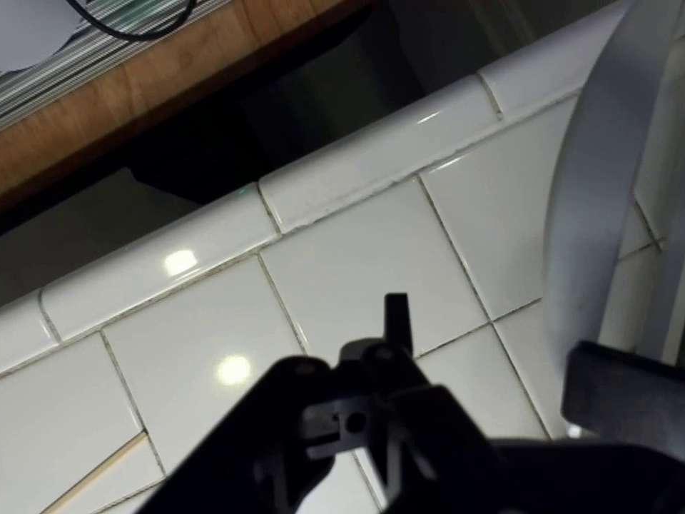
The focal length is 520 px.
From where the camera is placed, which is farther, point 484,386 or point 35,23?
point 35,23

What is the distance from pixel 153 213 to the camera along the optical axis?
1.206m

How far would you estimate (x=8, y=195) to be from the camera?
1.717 feet

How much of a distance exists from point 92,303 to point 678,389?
1.095 ft

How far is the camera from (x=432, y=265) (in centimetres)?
32.2

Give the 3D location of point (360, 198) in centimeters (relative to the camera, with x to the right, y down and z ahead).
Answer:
(1.2, -3.7, 32.9)

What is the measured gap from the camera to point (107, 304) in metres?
0.344

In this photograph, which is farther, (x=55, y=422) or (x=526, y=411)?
(x=55, y=422)

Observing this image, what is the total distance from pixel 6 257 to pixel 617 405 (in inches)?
55.32

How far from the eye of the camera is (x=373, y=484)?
1.053 ft

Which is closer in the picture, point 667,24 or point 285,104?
point 667,24

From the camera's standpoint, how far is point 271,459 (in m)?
0.094

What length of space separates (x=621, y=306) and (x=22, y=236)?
1296mm

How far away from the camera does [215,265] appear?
0.337 metres

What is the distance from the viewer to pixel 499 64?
1.063 feet

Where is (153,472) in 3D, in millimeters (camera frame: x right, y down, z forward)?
(-118, 135, 338)

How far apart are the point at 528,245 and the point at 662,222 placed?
0.083 m
